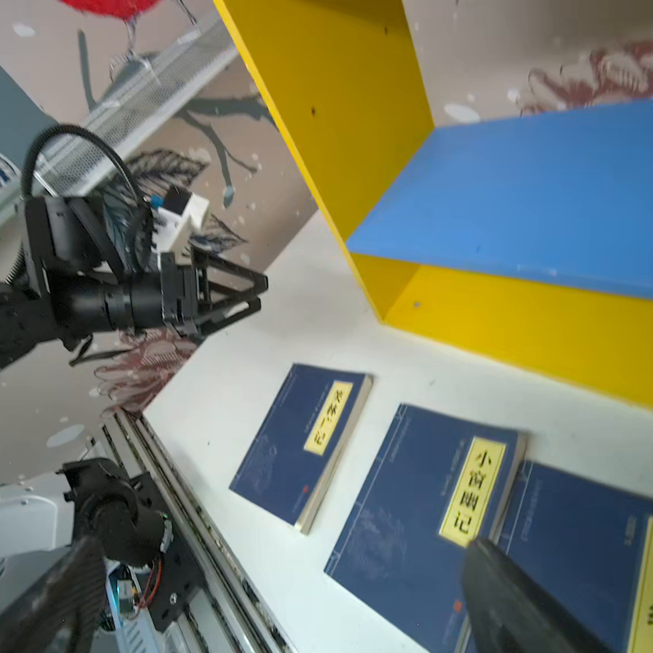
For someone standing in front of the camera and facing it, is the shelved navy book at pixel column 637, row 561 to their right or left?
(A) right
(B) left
B
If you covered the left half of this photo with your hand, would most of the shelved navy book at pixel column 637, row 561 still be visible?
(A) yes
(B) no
A
